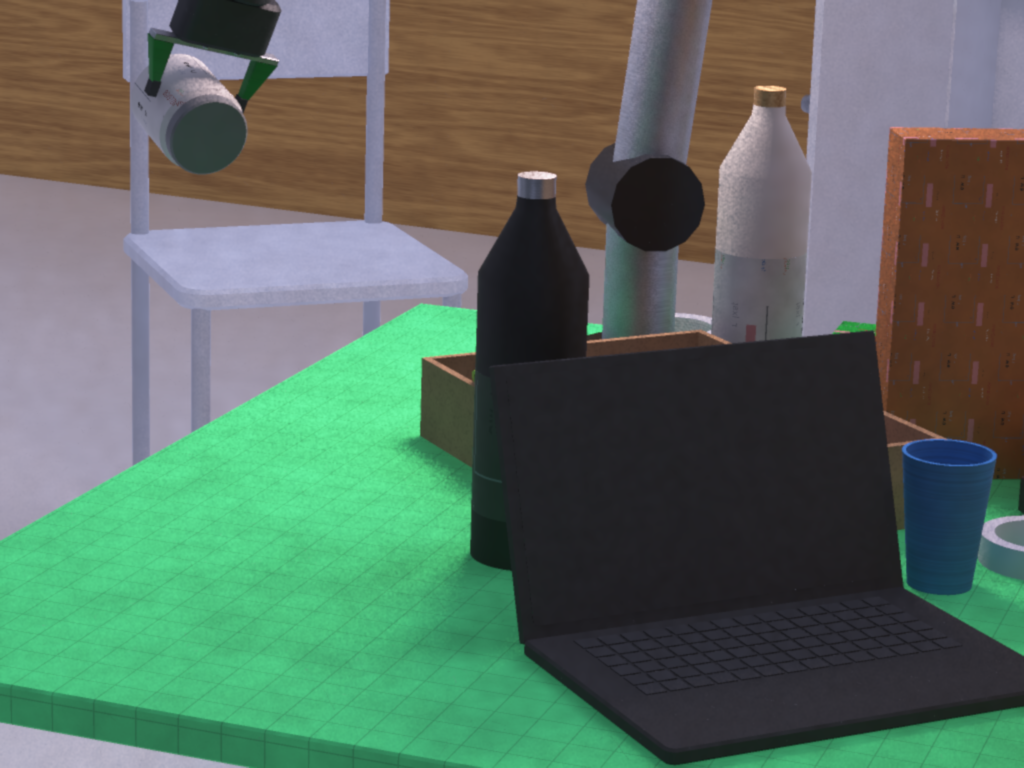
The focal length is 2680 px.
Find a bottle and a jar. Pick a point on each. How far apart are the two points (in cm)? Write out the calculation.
Bottle: pixel (762, 228), depth ≈ 253.8 cm
Jar: pixel (191, 116), depth ≈ 248.4 cm
Gap across the image ≈ 54.3 cm
Depth gap = 253.8 - 248.4 = 5.4 cm
Total distance = √(gap across the image² + depth gap²) = √(54.3² + 5.4²) = 54.6 cm
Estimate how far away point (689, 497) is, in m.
2.013
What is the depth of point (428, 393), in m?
2.461
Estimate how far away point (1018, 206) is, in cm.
234.3
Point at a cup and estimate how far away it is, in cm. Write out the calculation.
Location: (944, 512)
Edges: (949, 440), (949, 594)
Size in pixels = 594 - 440 = 154 px
Actual size ≈ 12.4 cm
Distance from the camera = focal length · actual size / size in pixels = 2680 · 12.4 / 154 = 215.8 cm
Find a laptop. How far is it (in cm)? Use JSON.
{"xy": [726, 549], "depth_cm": 202.3}
